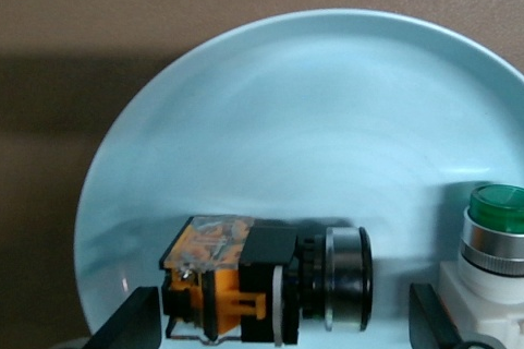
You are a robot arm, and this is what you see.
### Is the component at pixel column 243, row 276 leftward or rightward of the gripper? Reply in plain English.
The side of the gripper that the component at pixel column 243, row 276 is on is the left.

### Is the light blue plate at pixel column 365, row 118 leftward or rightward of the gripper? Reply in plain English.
The side of the gripper that the light blue plate at pixel column 365, row 118 is on is the right.

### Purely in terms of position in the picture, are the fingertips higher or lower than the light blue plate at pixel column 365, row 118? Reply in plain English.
In the picture, the fingertips appear lower than the light blue plate at pixel column 365, row 118.

